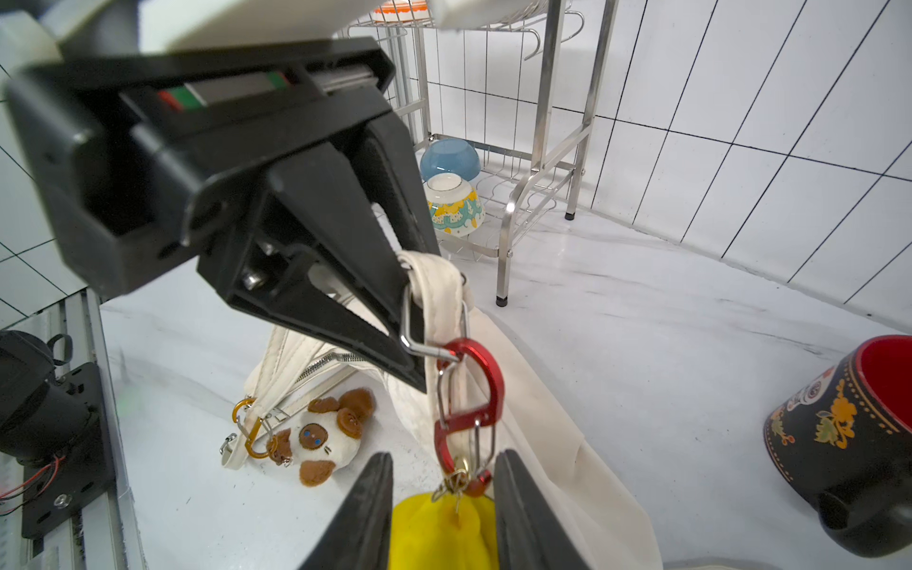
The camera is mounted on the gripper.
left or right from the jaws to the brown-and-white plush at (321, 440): left
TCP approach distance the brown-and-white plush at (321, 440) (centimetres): 13.6
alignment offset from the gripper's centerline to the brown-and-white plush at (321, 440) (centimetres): left by 11.2 / down by 15.8
